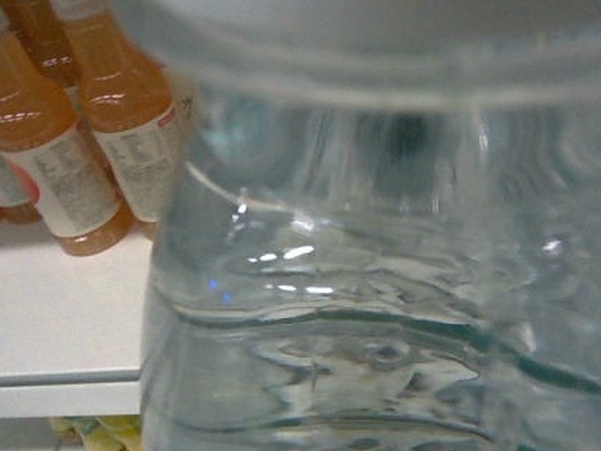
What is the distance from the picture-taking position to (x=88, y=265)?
0.468 metres

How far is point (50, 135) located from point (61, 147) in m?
0.012

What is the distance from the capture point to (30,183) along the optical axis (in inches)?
16.74

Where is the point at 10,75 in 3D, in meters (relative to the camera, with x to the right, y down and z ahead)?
(-0.197, -0.102, 0.392)

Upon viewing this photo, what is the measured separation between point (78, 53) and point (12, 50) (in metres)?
0.047

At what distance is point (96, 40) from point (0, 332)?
0.747ft

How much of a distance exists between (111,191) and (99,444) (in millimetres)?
305

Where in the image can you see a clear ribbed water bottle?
[422,361]

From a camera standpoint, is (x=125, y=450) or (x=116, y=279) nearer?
(x=116, y=279)

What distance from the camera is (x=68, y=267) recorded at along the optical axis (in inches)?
18.49

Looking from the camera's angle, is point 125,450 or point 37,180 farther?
point 125,450

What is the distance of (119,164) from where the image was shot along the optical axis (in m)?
0.415

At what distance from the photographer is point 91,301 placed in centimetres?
43.4

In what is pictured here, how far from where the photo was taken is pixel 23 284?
0.465 m

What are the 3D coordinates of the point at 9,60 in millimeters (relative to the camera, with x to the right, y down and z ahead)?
(-196, -111, 389)

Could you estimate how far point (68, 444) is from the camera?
68.4cm

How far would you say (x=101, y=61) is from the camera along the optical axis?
0.383m
